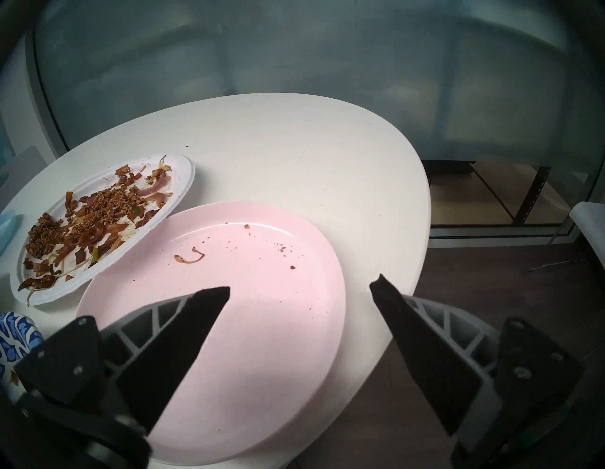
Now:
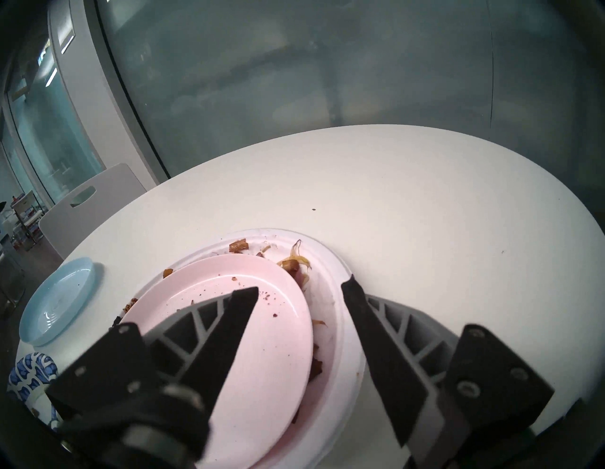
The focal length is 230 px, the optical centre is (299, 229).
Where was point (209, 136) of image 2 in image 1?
[111, 111]
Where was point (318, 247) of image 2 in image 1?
[176, 157]
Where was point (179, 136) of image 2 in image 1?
[83, 115]
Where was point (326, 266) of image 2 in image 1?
[179, 164]
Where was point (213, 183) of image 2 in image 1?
[110, 143]
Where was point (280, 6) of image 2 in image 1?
out of view
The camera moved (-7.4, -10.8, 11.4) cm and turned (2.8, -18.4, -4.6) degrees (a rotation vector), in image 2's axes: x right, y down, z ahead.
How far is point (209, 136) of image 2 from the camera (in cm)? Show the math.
In image 1: (111, 111)
Lens distortion: too large to triangulate
Depth ≈ 92.5 cm
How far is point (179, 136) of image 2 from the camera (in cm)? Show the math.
In image 1: (83, 115)
Lens distortion: too large to triangulate
Depth ≈ 98.8 cm
